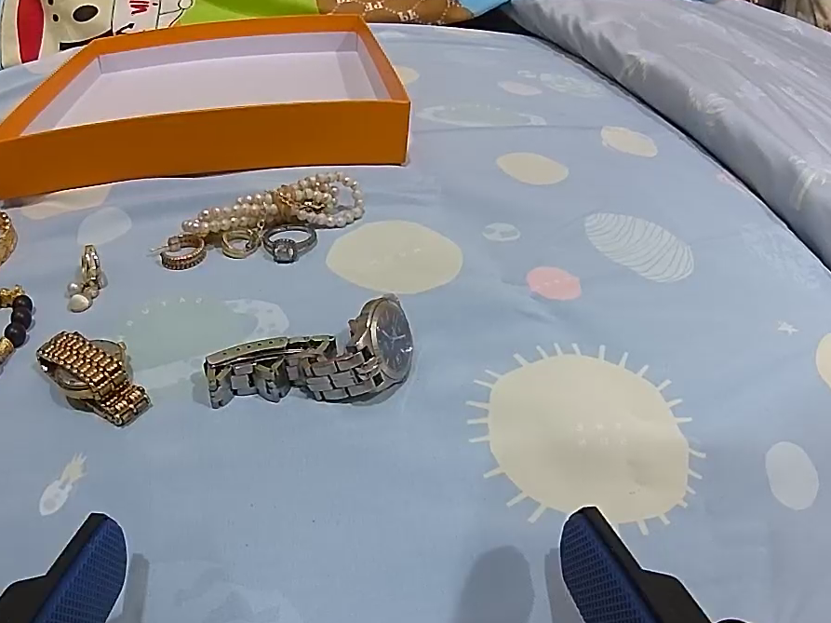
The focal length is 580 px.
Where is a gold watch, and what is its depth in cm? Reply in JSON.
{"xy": [93, 374], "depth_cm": 15.4}
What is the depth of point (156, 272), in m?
0.203
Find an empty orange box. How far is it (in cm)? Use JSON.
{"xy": [194, 149], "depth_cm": 24.1}
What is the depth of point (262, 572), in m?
0.127
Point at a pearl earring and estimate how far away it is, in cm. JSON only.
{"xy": [87, 278], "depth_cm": 19.7}
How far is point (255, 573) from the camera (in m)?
0.126
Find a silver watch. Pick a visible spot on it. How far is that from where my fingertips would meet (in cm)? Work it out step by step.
Where the fingertips would meet: pixel (350, 524), depth ≈ 12.9 cm
Silver watch: pixel (319, 358), depth ≈ 16.0 cm
Ahead = object depth - fingertip depth = 16.0 - 12.9 = 3.1 cm
Right of the fingertips ≈ -0.8 cm
Down from the fingertips ≈ -3.8 cm
Total distance = sqrt(ahead^2 + right^2 + down^2) = sqrt(3.1^2 + (-0.8)^2 + (-3.8)^2) = 5.0 cm
